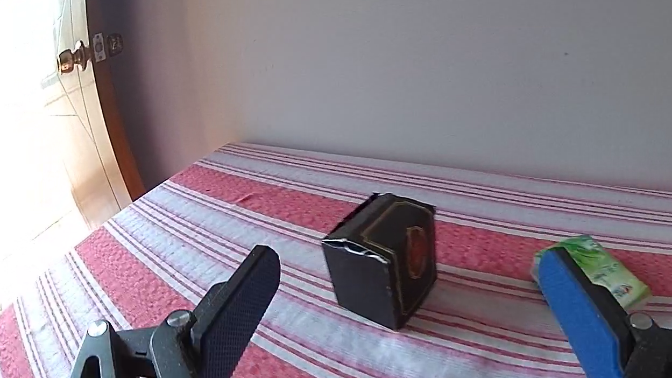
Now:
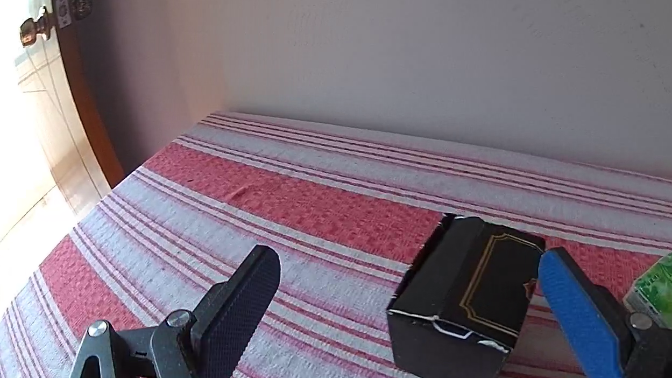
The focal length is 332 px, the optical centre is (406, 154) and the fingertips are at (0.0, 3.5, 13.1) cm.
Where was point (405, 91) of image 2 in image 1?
[376, 124]
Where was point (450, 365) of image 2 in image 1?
[363, 290]
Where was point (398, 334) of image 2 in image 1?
[332, 267]
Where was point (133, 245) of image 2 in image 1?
[160, 231]
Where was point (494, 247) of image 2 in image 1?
[394, 208]
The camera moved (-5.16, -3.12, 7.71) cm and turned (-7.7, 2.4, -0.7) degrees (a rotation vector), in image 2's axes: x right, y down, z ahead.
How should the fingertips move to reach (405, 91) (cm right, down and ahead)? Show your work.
Match in image 1: (376, 124)
Lens distortion: small
Corrected for the turn = (376, 124) rotated by (7.7, -2.4, 0.7) degrees = (362, 77)
Shift in x = 362 - 405 = -43 px
Pixels from centre = 362 - 406 = -44 px
Depth = (focal length × move right - pixels from centre × move ahead) / shift = (332 × (-5.16) - (-44) × 7.71) / (-43) = (-1713.12 - (-339.24)) / (-43) = -1373.88 / (-43) = 32.0 cm
Right of the camera = (x - centre x) × depth / focal length = (405 - 406) × 32.0 / 332 = -0.1 cm
Down from the camera = (y - centre y) × depth / focal length = (91 - 154) × 32.0 / 332 = -6.1 cm
Offset = (right, down, depth) - fingertips = (-0.1, -6.1, 32.0) - (0.0, 3.5, 13.1) = (-0.1, -9.6, 18.9) cm
Between the fingers? no
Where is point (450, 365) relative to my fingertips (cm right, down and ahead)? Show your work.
Match in image 1: (363, 290)
Lens distortion: too large to triangulate
Estimated depth ≈ 11.5 cm
Right of the camera ≈ 1.8 cm
Down from the camera ≈ 8.6 cm
Offset = (right, down, depth) - fingertips = (1.8, 8.6, 11.5) - (0.0, 3.5, 13.1) = (1.8, 5.1, -1.6) cm
Between the fingers? no
